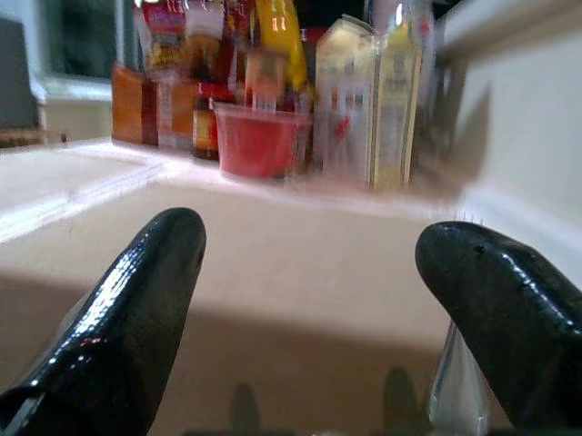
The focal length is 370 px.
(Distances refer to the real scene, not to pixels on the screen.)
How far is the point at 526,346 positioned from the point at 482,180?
39.4cm

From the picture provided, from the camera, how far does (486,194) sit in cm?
38.6

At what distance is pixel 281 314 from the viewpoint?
0.595 ft

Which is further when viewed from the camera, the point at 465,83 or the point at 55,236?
the point at 465,83

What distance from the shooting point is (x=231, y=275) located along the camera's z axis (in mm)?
216

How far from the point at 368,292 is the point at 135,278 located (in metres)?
0.168

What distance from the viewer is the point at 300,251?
26.3cm

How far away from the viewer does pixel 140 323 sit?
63 millimetres

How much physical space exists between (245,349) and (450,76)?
0.568 metres

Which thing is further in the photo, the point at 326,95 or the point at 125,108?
the point at 125,108

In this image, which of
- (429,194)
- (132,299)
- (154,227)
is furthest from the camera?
(429,194)

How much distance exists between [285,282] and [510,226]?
0.218 meters

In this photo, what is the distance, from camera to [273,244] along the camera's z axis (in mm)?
269

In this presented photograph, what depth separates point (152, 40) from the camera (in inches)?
23.14

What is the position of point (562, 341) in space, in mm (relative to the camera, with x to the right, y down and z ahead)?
(44, 21, 60)

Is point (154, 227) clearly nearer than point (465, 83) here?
Yes

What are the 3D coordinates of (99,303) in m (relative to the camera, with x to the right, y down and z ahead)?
(-0.032, 0.015, 0.061)

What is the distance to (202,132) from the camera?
55.3 centimetres

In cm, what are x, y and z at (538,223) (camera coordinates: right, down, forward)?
(19.4, 0.8, 28.8)

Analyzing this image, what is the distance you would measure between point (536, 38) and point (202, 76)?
0.447 metres

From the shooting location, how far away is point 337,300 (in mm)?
201

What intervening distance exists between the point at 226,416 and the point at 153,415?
125mm

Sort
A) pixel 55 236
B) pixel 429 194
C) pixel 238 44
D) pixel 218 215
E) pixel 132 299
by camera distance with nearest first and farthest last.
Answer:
1. pixel 132 299
2. pixel 55 236
3. pixel 218 215
4. pixel 429 194
5. pixel 238 44
